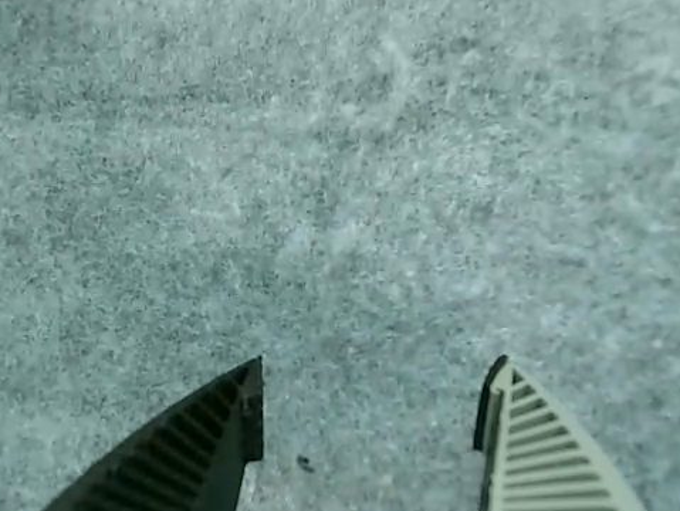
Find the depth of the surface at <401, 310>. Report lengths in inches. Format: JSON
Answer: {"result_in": 5.8}
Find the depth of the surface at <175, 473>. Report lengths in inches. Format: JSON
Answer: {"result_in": 3.7}
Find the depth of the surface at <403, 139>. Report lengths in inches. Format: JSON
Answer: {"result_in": 5.9}
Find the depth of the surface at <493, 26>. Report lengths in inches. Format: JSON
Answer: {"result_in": 5.9}
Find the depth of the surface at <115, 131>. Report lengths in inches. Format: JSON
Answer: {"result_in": 6.2}
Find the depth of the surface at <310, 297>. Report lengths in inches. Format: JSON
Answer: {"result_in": 5.8}
